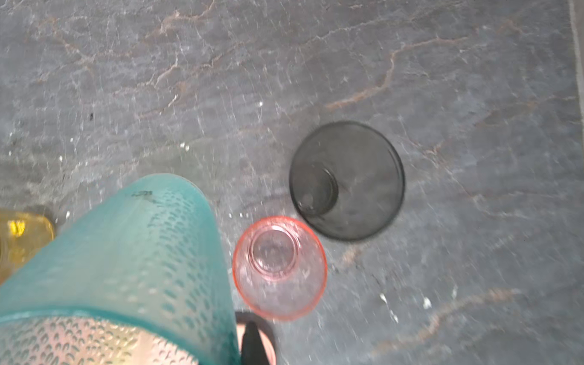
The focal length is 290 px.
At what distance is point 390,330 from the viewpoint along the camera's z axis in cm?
36.0

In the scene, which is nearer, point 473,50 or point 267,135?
point 267,135

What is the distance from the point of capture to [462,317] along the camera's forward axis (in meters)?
0.371

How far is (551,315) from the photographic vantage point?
38.3cm

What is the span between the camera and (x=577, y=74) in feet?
1.340

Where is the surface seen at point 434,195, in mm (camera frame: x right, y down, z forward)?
(160, 13, 378)

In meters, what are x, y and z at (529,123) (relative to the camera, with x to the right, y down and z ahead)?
(0.270, -0.067, 0.397)

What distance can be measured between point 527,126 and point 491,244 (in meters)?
0.137

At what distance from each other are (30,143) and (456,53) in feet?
1.813

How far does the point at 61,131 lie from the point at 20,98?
7.6 cm

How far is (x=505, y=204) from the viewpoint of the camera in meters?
0.387

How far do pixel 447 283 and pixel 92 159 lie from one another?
449mm

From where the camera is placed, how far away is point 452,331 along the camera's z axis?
36.9 centimetres

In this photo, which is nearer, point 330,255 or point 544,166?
point 330,255

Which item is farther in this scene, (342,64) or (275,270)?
(342,64)

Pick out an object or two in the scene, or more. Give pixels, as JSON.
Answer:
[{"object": "smoky black glass", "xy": [347, 179]}, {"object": "teal glass", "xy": [118, 268]}]

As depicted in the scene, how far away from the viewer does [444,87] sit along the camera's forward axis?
0.389 metres

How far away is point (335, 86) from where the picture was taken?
1.223ft
